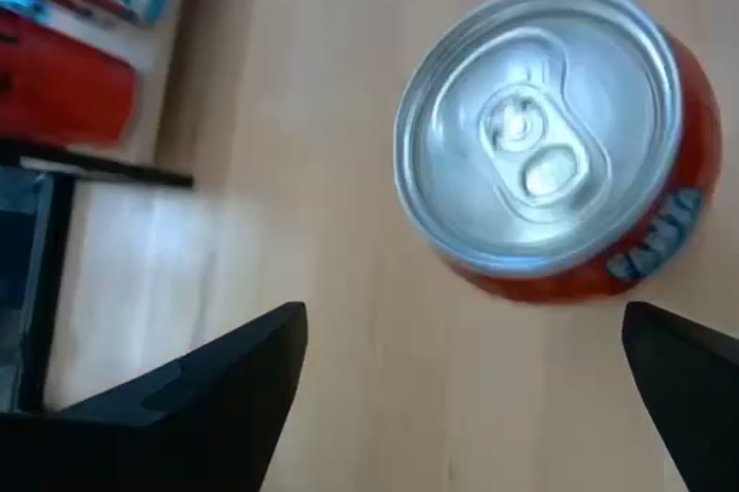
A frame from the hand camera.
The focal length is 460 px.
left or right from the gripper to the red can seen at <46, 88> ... left
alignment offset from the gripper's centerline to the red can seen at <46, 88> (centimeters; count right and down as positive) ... (-23, -5)
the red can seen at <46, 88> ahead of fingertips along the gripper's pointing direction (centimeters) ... 18
